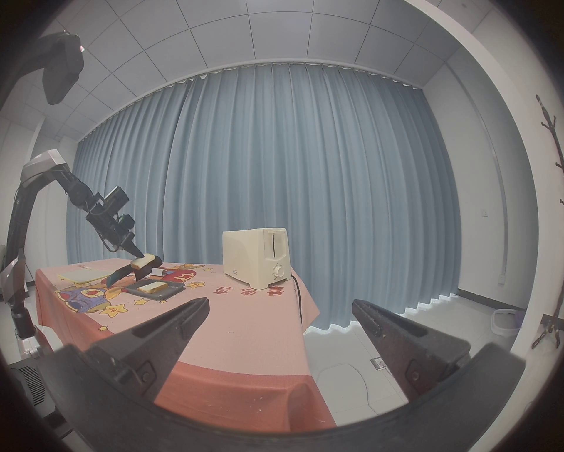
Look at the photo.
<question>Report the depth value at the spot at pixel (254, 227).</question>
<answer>1.20 metres</answer>
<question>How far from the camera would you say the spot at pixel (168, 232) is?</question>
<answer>1.19 metres</answer>
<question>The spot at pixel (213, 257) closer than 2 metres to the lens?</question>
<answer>yes</answer>
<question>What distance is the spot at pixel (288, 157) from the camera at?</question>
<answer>1.24 metres</answer>
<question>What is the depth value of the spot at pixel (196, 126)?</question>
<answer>1.23 metres</answer>
